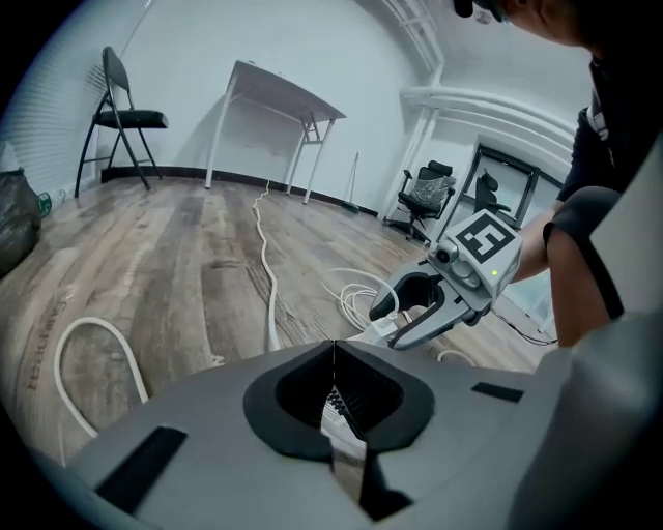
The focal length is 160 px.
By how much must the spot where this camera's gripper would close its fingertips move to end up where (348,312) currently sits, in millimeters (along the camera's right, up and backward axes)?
(23, -41, -178)

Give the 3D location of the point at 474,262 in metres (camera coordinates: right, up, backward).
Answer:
(0.160, 0.000, -0.139)

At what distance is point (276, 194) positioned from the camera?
4.209 ft

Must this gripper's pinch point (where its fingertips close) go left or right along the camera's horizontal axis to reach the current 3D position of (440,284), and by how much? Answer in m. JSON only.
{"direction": "right", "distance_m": 0.126}

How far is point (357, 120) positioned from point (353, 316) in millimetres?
2244

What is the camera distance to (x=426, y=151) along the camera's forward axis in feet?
6.188

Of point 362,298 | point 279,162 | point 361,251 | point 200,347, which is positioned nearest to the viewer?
point 200,347

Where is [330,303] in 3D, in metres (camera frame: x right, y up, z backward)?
(-0.003, -0.080, -0.293)

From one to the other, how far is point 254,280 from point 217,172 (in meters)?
1.417

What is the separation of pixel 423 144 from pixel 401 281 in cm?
264.2

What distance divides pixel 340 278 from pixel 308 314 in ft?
0.509

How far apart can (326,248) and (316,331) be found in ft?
1.146

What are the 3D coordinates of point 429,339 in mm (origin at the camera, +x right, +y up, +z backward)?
(113, -89, -154)

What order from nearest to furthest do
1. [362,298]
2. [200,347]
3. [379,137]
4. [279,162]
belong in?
[200,347]
[362,298]
[279,162]
[379,137]

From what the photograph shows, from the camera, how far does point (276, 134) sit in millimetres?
1159

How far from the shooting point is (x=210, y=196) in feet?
2.139

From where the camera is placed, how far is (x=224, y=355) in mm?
141

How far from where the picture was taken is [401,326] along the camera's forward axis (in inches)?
11.88

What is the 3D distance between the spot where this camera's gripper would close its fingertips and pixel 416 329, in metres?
0.096

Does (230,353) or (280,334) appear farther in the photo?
(280,334)

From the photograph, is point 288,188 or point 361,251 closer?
point 361,251

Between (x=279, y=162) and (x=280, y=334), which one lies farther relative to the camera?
(x=279, y=162)

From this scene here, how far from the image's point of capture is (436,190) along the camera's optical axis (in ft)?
5.859

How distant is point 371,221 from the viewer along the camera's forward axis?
6.097 ft

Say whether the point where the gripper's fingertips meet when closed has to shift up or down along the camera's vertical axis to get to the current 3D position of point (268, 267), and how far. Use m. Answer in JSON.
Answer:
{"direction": "up", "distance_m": 0.043}

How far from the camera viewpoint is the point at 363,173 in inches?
81.47

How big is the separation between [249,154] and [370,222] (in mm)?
1428
